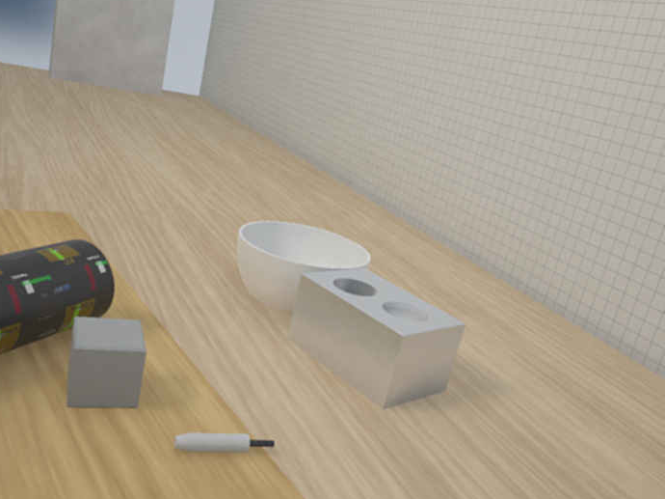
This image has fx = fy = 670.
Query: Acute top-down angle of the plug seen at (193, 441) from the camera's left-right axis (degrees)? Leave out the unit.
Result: 18
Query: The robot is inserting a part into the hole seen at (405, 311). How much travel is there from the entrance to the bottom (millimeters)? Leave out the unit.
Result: 4
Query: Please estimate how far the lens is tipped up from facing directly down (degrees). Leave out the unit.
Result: 74
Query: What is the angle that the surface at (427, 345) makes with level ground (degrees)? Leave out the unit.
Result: 90
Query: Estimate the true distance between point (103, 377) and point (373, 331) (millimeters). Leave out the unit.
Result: 161
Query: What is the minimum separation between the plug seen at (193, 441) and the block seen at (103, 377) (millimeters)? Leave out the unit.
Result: 35
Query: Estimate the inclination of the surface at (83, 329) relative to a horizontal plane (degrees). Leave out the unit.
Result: 0
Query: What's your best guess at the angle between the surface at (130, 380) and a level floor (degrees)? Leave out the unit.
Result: 90
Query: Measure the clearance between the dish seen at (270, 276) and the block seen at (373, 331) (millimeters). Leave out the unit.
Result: 12
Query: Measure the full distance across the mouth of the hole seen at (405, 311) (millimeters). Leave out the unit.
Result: 31
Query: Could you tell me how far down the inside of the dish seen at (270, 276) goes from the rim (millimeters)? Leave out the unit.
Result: 41
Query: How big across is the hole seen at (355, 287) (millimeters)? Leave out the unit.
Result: 31
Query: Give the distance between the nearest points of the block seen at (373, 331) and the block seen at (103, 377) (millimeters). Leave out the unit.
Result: 124
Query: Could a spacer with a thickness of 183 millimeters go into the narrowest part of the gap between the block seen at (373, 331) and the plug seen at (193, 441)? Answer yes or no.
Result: No.
